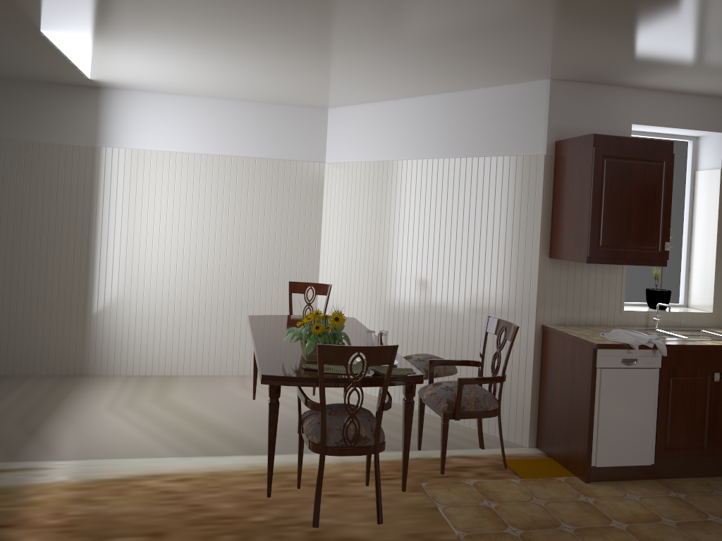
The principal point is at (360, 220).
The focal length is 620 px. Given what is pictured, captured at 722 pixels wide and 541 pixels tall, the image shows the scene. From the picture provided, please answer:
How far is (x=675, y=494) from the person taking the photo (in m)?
3.50

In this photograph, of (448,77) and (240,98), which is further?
(240,98)

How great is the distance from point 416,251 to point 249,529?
8.27 ft

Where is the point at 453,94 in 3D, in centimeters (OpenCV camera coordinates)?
(69, -96, 470)

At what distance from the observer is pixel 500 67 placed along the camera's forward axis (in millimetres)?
3894

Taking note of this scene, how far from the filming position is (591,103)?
4202 millimetres

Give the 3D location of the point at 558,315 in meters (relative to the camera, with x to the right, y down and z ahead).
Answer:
(1.32, 0.63, 4.17)

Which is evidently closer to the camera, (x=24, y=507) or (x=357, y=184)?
(x=24, y=507)

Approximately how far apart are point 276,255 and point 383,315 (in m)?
1.18

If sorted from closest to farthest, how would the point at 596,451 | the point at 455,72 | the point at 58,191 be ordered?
the point at 596,451 → the point at 455,72 → the point at 58,191

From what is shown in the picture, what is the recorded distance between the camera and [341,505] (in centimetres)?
316

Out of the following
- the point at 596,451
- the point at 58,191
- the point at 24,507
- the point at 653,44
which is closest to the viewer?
the point at 24,507

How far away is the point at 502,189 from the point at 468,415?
1765mm

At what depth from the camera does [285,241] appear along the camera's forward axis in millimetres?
5636

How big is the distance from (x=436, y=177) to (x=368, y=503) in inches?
95.8

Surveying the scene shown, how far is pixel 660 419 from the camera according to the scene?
3675mm

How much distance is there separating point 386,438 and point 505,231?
5.31 ft

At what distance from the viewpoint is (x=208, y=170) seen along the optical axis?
216 inches

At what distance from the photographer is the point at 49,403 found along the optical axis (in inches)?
178

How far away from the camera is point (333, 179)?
221 inches

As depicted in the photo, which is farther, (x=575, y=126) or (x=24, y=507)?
(x=575, y=126)

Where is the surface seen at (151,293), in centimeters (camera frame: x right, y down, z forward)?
(-181, 63, 540)

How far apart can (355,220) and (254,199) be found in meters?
0.95
